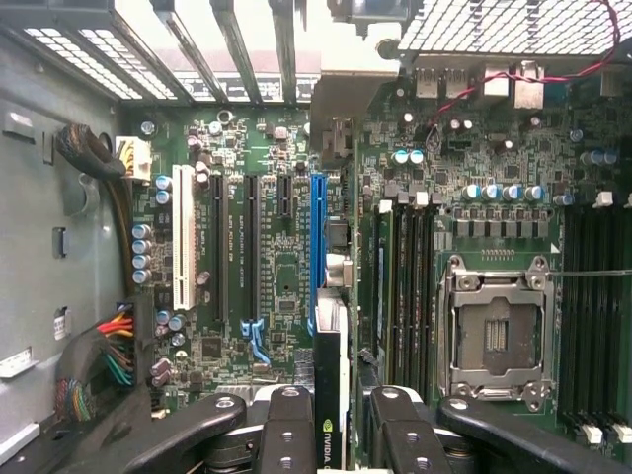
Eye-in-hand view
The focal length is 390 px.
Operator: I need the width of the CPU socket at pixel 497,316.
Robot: 0.076 m
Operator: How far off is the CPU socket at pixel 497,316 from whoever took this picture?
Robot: 0.248 m
